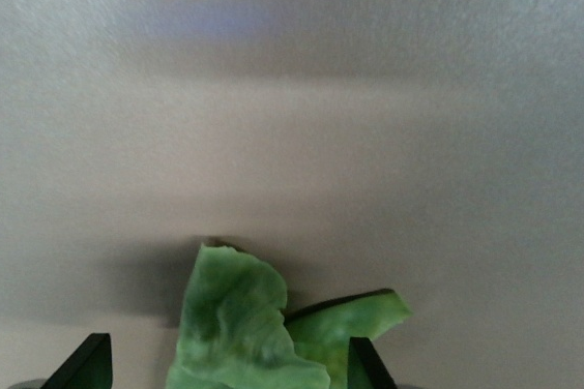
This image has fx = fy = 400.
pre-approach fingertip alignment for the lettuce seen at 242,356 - 5 millimeters to the right / 5 millimeters up.
